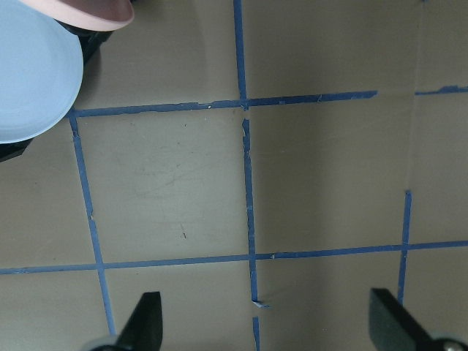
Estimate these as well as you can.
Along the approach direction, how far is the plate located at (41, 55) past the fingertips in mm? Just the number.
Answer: 301
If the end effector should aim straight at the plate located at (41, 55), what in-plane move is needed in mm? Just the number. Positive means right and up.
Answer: (-268, 183)
